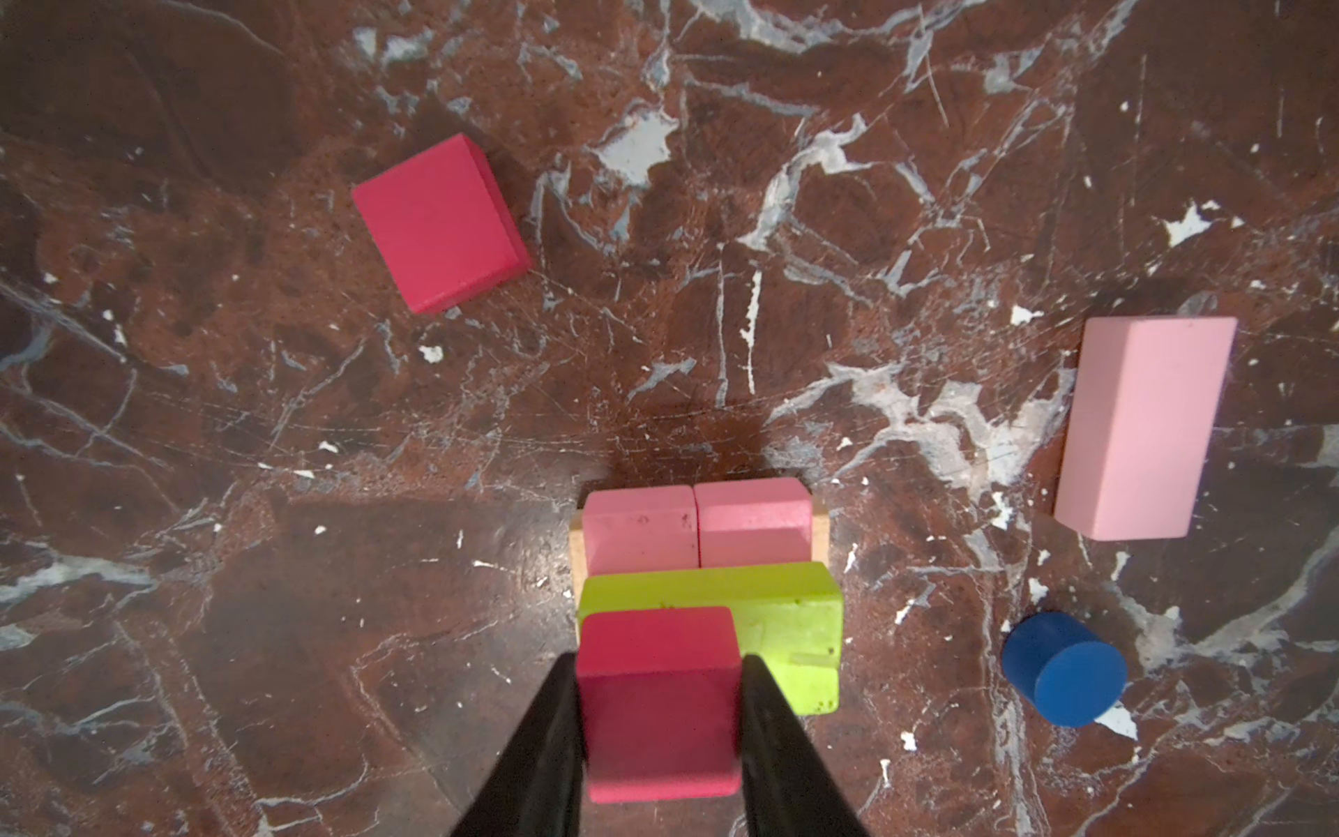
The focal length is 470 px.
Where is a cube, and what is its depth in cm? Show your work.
Location: (439, 222)
Edge pixels: (383, 257), (502, 197)
Span in the image = √((502 − 383)² + (257 − 197)²) = 133 px
Real span ≈ 3.2 cm
Depth = focal length × real span / span in the image = 470 × 3.2 / 133 = 11.3 cm
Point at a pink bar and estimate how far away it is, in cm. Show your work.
Location: (1151, 361)
Edge pixels: (1124, 539), (1162, 317)
Span in the image = √((1162 − 1124)² + (539 − 317)²) = 225 px
Real span ≈ 6.0 cm
Depth = focal length × real span / span in the image = 470 × 6.0 / 225 = 12.5 cm
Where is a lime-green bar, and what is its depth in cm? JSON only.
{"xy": [783, 600], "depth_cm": 10.6}
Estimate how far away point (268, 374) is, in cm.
13.5
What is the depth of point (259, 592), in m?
0.150
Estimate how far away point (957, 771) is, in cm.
17.4
